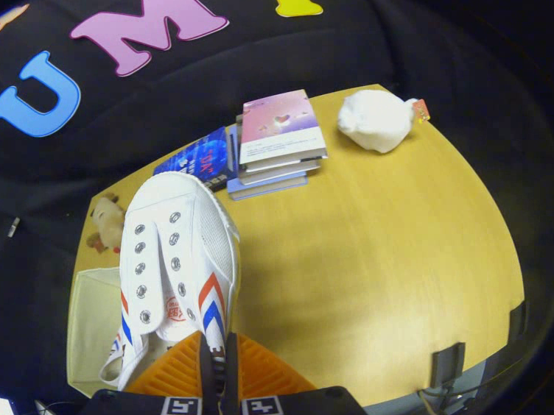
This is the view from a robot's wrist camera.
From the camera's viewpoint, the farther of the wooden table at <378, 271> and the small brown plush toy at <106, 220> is the small brown plush toy.
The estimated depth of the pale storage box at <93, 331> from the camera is 291 mm.
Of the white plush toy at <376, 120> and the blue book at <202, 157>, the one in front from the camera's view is the white plush toy.
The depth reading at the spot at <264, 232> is 455 mm.
